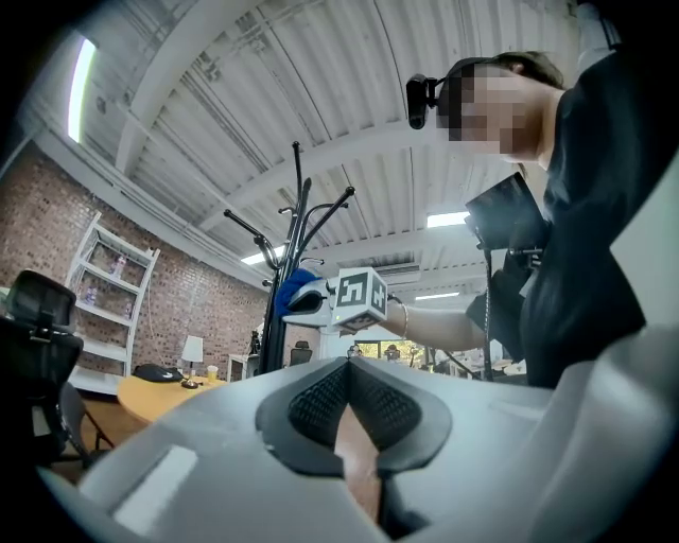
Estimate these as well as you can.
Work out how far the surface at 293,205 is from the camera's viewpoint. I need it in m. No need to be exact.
around 2.14 metres
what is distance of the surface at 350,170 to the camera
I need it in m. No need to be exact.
around 1.64 metres
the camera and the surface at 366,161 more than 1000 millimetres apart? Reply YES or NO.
YES
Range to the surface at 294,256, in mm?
around 374 millimetres
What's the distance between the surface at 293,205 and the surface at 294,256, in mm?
around 2101 millimetres
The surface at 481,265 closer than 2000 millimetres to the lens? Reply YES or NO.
NO
